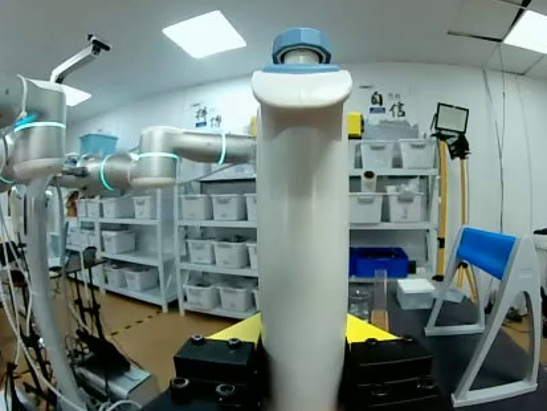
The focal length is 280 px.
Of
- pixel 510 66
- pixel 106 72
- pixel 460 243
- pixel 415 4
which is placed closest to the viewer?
pixel 460 243

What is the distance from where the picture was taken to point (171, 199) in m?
3.05

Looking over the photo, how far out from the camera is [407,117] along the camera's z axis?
244.9 cm

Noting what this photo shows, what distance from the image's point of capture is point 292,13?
6.274 feet

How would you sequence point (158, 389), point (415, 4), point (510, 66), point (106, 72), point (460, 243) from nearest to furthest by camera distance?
point (460, 243) → point (158, 389) → point (415, 4) → point (510, 66) → point (106, 72)

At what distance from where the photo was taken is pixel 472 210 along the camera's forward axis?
222.2 centimetres

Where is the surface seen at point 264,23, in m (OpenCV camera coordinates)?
(-0.123, -1.576, 2.058)

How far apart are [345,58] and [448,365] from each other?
113.65 inches

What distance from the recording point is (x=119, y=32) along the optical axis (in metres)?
1.93

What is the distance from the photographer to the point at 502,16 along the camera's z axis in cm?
127.7

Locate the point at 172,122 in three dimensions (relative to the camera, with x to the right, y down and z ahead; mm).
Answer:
(-1303, -1051, 3314)

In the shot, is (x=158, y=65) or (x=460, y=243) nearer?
(x=460, y=243)

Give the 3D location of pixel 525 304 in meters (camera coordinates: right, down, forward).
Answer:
(2.524, 1.007, 1.837)

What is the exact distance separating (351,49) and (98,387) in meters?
3.18

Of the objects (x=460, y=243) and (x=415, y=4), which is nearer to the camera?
(x=460, y=243)

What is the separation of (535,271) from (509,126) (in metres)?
2.93

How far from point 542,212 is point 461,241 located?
9.130ft

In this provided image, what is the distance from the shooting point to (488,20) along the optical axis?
4.625 ft

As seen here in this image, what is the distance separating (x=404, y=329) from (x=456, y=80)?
9.248ft

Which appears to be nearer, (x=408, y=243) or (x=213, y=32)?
(x=213, y=32)

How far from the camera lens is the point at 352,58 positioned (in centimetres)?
256.8

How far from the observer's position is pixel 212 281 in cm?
283.5

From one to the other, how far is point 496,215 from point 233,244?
2.56 m
